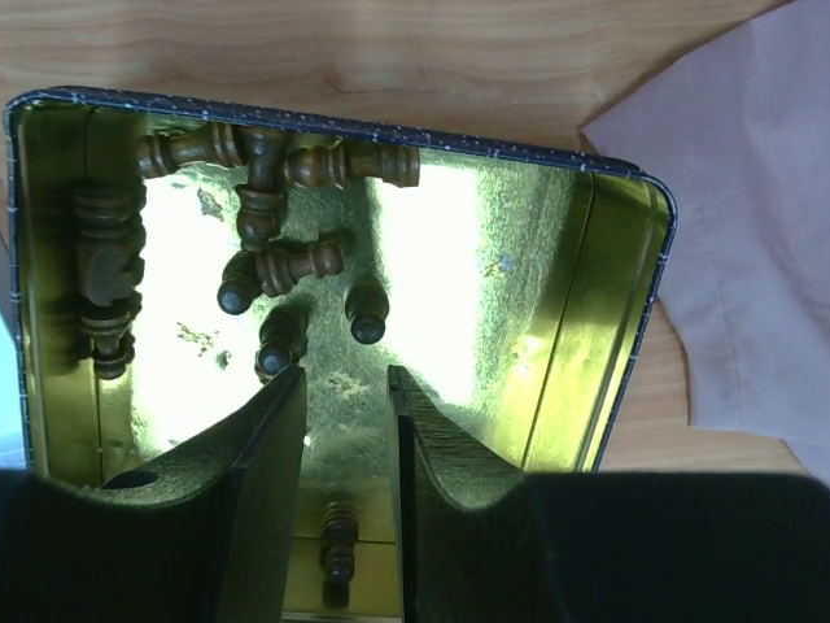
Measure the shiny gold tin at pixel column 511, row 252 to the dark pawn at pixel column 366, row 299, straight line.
around 2.1 in
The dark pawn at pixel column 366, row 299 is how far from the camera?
around 7.6 in
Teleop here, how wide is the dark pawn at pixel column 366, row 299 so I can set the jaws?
around 0.6 in
